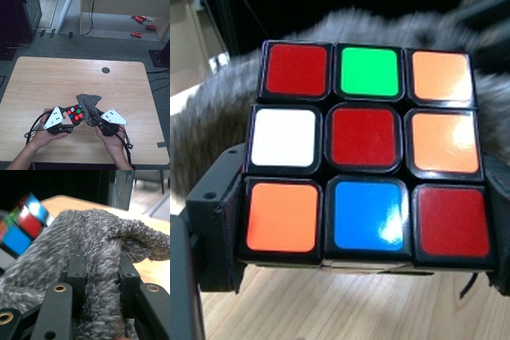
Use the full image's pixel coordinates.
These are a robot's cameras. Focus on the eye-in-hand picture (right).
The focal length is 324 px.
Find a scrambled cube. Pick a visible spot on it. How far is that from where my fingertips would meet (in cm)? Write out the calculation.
Where the fingertips would meet: at (349, 179), depth ≈ 11.2 cm
Scrambled cube: at (365, 151), depth ≈ 8.8 cm
Forward = object depth - fingertip depth = 8.8 - 11.2 = -2.4 cm
Right of the fingertips ≈ 0.2 cm
Down from the fingertips ≈ -0.9 cm
Distance = √(forward² + right² + down²) = √((-2.4)² + 0.2² + (-0.9)²) = 2.6 cm
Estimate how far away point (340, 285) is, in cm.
20.7
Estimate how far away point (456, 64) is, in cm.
9.6
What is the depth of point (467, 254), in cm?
7.6
